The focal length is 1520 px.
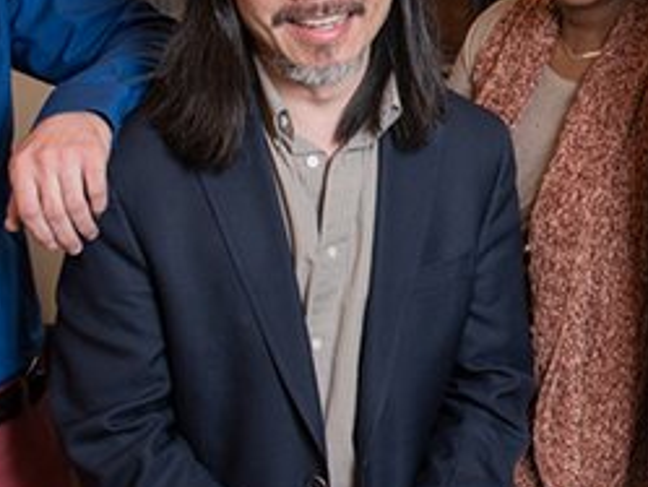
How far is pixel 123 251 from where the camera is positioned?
1676mm

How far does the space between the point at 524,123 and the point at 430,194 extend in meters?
0.44

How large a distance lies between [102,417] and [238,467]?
6.3 inches

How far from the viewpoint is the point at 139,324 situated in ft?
5.53

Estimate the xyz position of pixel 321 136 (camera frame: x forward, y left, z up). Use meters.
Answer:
(1.76, 0.00, 0.12)

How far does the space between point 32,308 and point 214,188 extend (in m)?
0.48

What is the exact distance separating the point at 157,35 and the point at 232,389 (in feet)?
1.55

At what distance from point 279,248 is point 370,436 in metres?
0.24

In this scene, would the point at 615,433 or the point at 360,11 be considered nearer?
the point at 360,11

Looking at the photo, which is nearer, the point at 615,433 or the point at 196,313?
the point at 196,313

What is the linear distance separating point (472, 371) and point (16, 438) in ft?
1.93

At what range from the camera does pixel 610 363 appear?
1.96 metres

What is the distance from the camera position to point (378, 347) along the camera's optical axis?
1709mm

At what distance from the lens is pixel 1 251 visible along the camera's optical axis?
1917 millimetres

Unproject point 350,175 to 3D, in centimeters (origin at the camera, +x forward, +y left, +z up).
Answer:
(173, -3, 8)

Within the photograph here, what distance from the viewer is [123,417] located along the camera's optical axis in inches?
67.2

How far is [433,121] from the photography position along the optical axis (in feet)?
5.73

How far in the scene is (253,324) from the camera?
1673 millimetres

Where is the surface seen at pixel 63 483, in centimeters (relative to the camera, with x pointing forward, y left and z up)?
(211, 35, -32)

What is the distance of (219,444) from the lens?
174 centimetres
